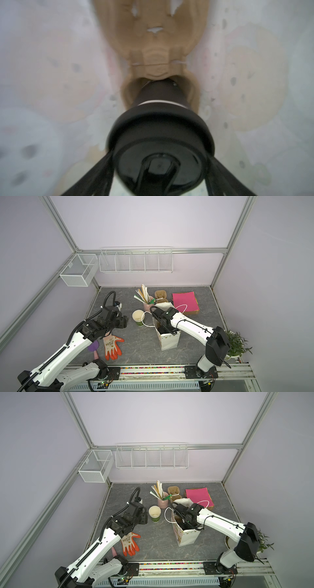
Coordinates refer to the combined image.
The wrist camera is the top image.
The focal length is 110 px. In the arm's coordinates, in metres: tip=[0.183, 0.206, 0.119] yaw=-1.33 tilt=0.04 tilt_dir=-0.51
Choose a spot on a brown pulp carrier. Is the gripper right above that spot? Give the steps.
Brown pulp carrier: pixel (153, 42)
Going straight down, the gripper lands at: (158, 158)
Offset right in the image ≈ -0.005 m
Offset up in the image ≈ 0.084 m
Image right, in the arm's axes = (cos(yaw), sin(yaw)) = (cos(-1.33), sin(-1.33)) = (0.238, -0.971)
Image up, in the arm's axes = (-sin(yaw), cos(yaw)) = (0.971, 0.238)
Move = offset right × image right + offset up × image up = -0.005 × (0.238, -0.971) + 0.084 × (0.971, 0.238) = (0.080, 0.025) m
Target = tip + move = (0.183, 0.206) + (0.080, 0.025) = (0.263, 0.231) m
Distance to move = √(0.080² + 0.025²) = 0.084 m
Lined up (within 0.02 m)? 0.084 ≥ 0.02, so no
